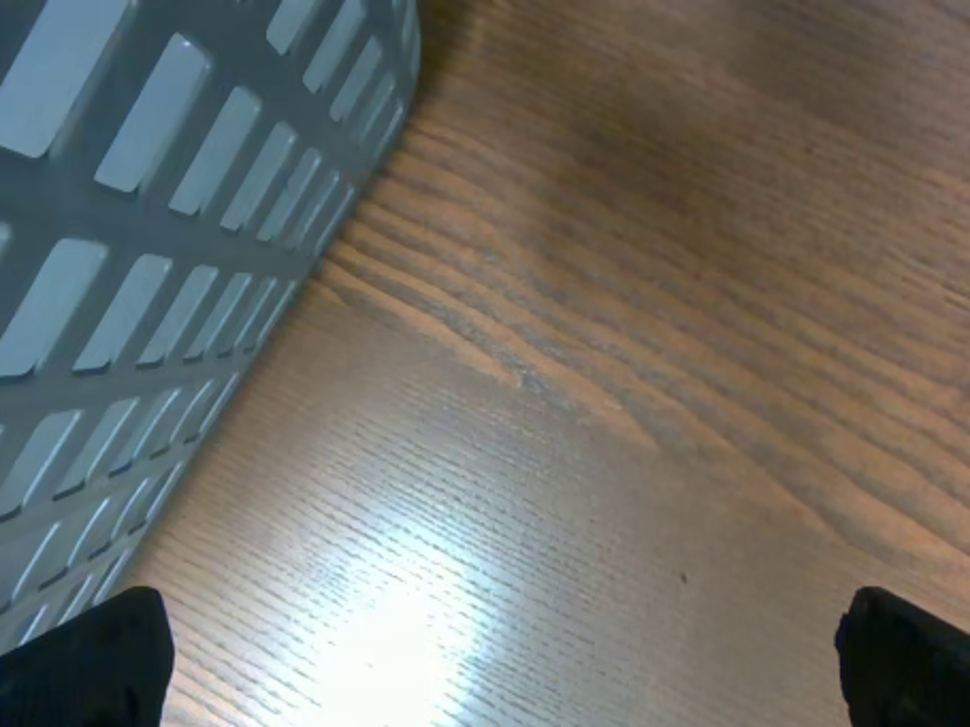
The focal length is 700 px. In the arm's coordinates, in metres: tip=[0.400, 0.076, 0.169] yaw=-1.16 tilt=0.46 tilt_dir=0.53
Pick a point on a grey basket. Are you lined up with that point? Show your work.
Grey basket: at (97, 158)
Spot straight below the gripper: (521, 469)
Gap right in the picture ≈ -0.061 m
Gap up in the picture ≈ 0.067 m
Picture right, in the arm's axes = (cos(yaw), sin(yaw)) = (cos(-1.16), sin(-1.16)) = (0.399, -0.917)
Picture up, in the arm's axes = (-sin(yaw), cos(yaw)) = (0.917, 0.399)
Move = gap right · picture right + gap up · picture up = -0.061 · (0.399, -0.917) + 0.067 · (0.917, 0.399) = (0.037, 0.083) m
Goal = tip + move = (0.400, 0.076) + (0.037, 0.083) = (0.437, 0.159) m
Length of the move = √(0.037² + 0.083²) = 0.091 m
Lined up (within 0.02 m)? 0.091 ≥ 0.02, so no
